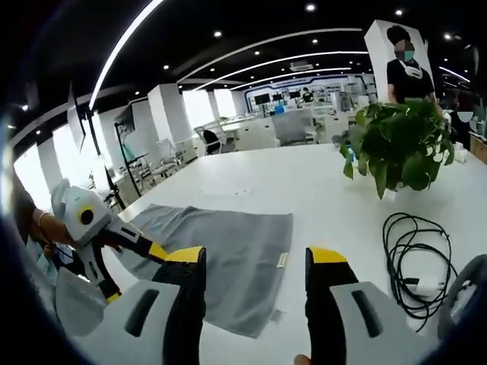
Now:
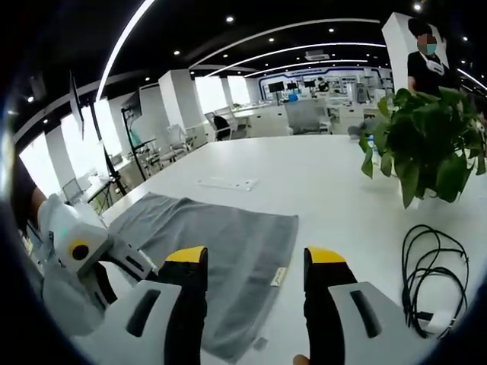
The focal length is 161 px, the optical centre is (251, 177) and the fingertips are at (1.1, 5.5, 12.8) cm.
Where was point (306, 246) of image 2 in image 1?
[307, 245]
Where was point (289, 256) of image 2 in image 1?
[289, 244]
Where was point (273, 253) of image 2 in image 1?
[275, 243]
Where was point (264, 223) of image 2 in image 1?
[265, 222]
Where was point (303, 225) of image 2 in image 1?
[297, 220]
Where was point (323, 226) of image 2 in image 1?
[313, 220]
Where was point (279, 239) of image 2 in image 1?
[279, 233]
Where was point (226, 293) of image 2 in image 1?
[240, 279]
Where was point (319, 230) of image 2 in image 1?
[311, 223]
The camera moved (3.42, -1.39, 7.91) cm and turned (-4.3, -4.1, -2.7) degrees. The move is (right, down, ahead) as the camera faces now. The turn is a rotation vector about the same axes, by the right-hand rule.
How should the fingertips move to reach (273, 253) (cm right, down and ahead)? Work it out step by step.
In image 1: (275, 243)
Lens distortion: small
Corrected for the turn = (275, 243) rotated by (4.3, 4.1, 2.7) degrees = (283, 231)
Disparity in y = 231 - 253 = -22 px
Pixels from centre = 231 - 177 = 54 px
Depth = (focal length · move down - pixels from centre · move ahead) / disparity = (161 · (-1.39) - 54 · 7.91) / (-22) = (-223.79 - 427.14) / (-22) = -650.93 / (-22) = 29.6 cm
Right of the camera ≈ 4.4 cm
Down from the camera ≈ 15.3 cm
Offset = (right, down, depth) - fingertips = (4.4, 15.3, 29.6) - (1.1, 5.5, 12.8) = (3.3, 9.8, 16.8) cm
Between the fingers? no
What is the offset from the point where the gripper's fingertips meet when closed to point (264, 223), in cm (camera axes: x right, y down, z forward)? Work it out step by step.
In image 1: (265, 222)
Lens distortion: small
Corrected for the turn = (265, 222) rotated by (4.3, 4.1, 2.7) degrees = (274, 210)
Disparity in y = 210 - 223 = -13 px
Pixels from centre = 210 - 177 = 33 px
Depth = (focal length · move down - pixels from centre · move ahead) / disparity = (161 · (-1.39) - 33 · 7.91) / (-13) = (-223.79 - 261.03) / (-13) = -484.82 / (-13) = 37.3 cm
Right of the camera ≈ 3.1 cm
Down from the camera ≈ 11.1 cm
Offset = (right, down, depth) - fingertips = (3.1, 11.1, 37.3) - (1.1, 5.5, 12.8) = (2.0, 5.6, 24.5) cm
Between the fingers? no
